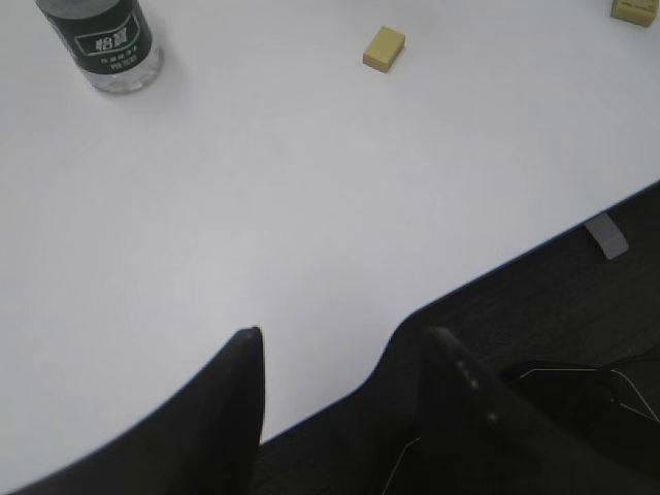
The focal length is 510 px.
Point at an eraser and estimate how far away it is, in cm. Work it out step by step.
Pixel: (383, 46)
Opposite edges: (372, 67), (397, 31)
Size in pixels = √((397 − 372)² + (67 − 31)²) = 44 px
Physical size ≈ 3.4 cm
Depth = focal length × physical size ÷ size in pixels = 510 × 3.4 ÷ 44 = 39.4 cm
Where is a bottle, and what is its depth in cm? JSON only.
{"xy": [103, 40], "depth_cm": 32.5}
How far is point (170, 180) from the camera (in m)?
0.35
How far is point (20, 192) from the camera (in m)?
0.34
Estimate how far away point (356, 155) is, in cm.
36.0
